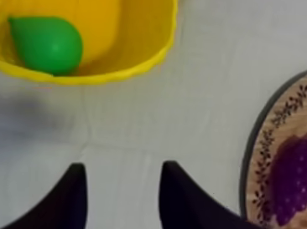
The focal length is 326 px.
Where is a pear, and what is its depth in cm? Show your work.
Pixel: (48, 44)
Edges: (15, 46), (81, 46)
Apparent span = 81 - 15 = 66 px
True span ≈ 7.4 cm
Depth = focal length * true span / apparent span = 326 * 7.4 / 66 = 36.6 cm
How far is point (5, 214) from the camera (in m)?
0.364
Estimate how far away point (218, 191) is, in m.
0.393
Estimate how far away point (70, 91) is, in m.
0.377
